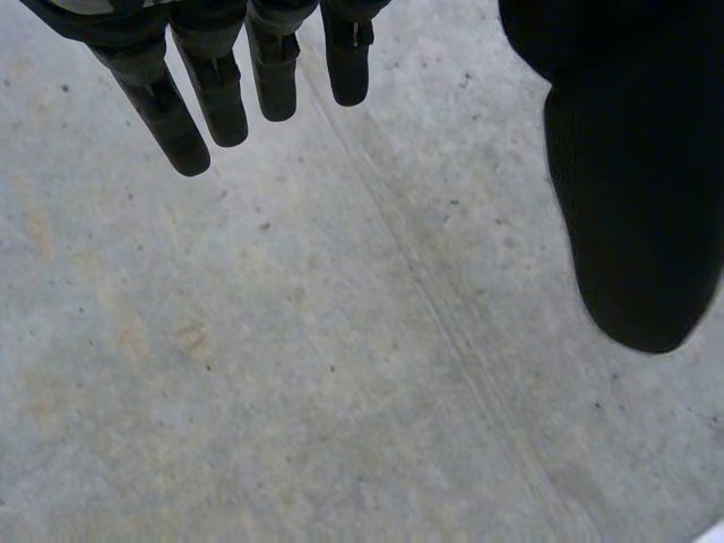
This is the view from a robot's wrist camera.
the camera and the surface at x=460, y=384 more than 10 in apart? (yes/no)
Yes.
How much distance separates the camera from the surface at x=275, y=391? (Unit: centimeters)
That's 44.7 cm.
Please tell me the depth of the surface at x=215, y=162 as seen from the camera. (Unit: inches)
I'd estimate 20.1 in.
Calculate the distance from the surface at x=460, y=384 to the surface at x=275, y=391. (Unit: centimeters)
They're about 19.2 cm apart.
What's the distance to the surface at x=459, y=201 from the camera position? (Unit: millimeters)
It's 528 mm away.
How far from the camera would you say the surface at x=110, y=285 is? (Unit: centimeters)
Roughly 46.0 cm.
